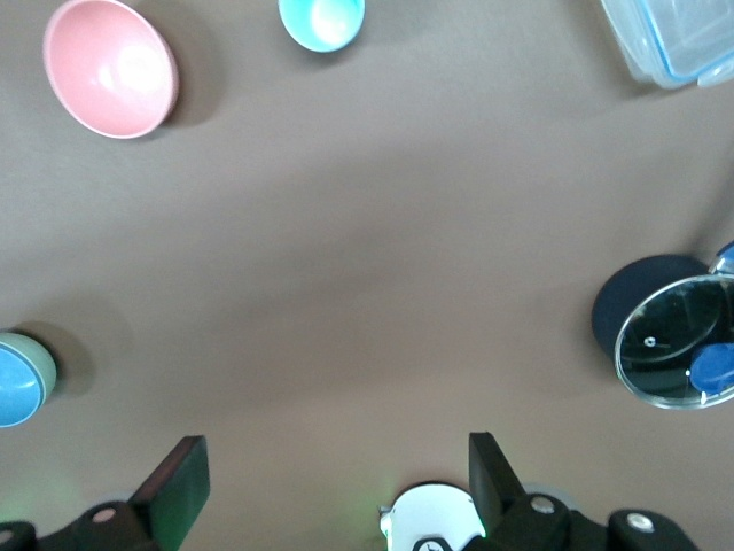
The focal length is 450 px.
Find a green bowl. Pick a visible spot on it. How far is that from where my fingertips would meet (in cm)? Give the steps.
Where the fingertips would meet: pixel (340, 439), depth ≈ 16.4 cm
Green bowl: pixel (46, 371), depth ≈ 62.6 cm
Ahead = object depth − fingertip depth = 62.6 − 16.4 = 46.2 cm
Right of the fingertips ≈ -44.9 cm
Down from the fingertips ≈ 7.4 cm
Straight-line distance = √(ahead² + right² + down²) = √(46.2² + (-44.9)² + 7.4²) = 64.8 cm
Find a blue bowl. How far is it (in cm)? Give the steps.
Location: (15, 382)
Edge pixels: (28, 336), (28, 419)
Size in the image = 419 − 336 = 83 px
Physical size ≈ 11.7 cm
Depth = focal length × physical size / size in the image = 450 × 11.7 / 83 = 63.4 cm
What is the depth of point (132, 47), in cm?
48.6
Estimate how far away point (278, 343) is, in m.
0.630
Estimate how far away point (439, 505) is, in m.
0.677
